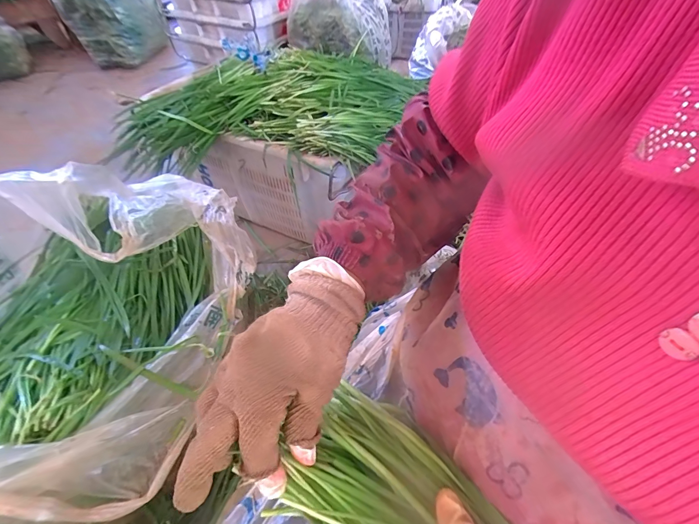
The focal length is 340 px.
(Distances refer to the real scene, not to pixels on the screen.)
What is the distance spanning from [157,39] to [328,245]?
194.4cm

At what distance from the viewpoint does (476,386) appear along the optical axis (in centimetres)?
24.2

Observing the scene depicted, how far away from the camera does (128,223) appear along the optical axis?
50.1 cm

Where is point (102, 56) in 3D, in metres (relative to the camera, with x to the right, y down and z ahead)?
(-1.129, -0.939, 1.547)

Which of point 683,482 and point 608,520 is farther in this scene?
point 608,520

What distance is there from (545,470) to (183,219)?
0.54 metres

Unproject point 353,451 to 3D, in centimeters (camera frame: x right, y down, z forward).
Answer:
(0.3, 14.4, 25.7)

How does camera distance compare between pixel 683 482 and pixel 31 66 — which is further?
pixel 31 66

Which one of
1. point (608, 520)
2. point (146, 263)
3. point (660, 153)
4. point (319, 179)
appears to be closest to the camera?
point (660, 153)

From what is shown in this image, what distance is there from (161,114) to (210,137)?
5.91 inches

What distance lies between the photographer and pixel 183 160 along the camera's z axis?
31.46 inches

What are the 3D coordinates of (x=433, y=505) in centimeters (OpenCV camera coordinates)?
(5.8, 16.8, 23.4)

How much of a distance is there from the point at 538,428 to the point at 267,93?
2.757 feet

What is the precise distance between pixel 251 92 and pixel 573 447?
34.32 inches

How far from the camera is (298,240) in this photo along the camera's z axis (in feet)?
3.37

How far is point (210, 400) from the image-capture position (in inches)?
9.32

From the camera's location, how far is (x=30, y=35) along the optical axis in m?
1.57

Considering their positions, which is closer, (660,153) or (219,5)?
(660,153)

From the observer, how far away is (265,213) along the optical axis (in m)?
1.00

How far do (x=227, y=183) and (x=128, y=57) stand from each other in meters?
1.20

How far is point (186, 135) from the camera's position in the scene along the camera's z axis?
793 mm

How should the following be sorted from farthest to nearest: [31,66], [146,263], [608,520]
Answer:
1. [31,66]
2. [146,263]
3. [608,520]

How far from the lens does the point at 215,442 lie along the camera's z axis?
218 mm
